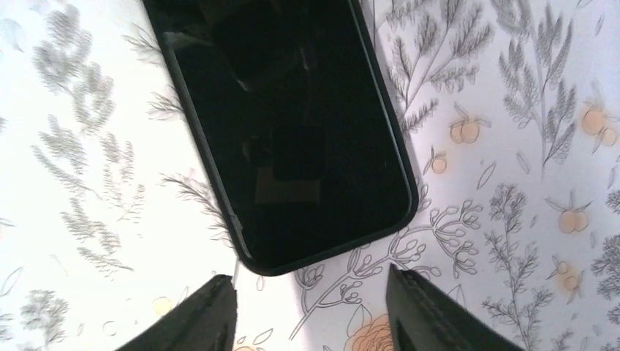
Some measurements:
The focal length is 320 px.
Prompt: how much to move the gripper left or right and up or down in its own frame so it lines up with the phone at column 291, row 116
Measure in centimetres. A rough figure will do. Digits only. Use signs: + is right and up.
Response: -1, 4

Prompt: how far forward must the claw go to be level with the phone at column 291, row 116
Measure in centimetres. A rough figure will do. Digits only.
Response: 5

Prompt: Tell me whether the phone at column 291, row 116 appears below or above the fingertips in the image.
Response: above

